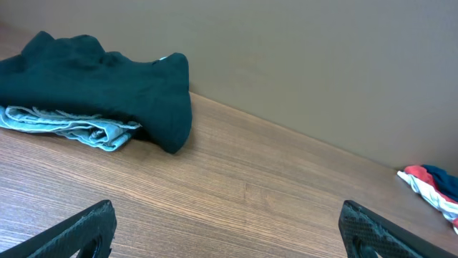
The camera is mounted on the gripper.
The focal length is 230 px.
> To bring the dark garment at x=79, y=79 over to the blue fabric at x=104, y=133, does the robot need to move it down or up in the image?
down
> What lateral direction should the gripper take to approach the dark garment at x=79, y=79?
left
> Give the horizontal direction the blue fabric at x=104, y=133 has to move in to be centred in the image.
right
> If the gripper were moved 20 in forward, would its fingertips pass beyond the dark garment at x=79, y=79? Yes or no?
yes
